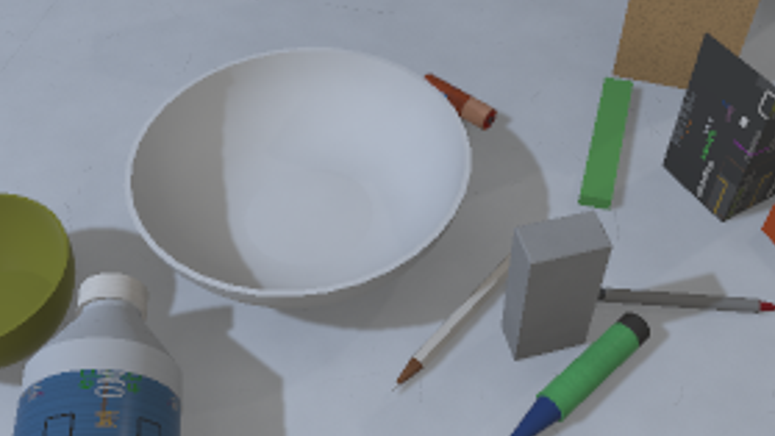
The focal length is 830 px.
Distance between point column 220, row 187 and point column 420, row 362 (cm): 15.7
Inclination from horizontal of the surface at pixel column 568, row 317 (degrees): 90
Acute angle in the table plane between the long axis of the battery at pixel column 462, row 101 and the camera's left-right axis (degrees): 42
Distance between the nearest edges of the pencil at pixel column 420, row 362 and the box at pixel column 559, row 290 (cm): 1.3
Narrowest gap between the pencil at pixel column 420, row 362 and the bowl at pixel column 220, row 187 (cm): 3.1
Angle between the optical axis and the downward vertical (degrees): 41
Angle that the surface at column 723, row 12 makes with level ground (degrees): 90
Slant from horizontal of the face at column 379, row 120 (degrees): 45
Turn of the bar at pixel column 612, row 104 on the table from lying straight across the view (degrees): 73
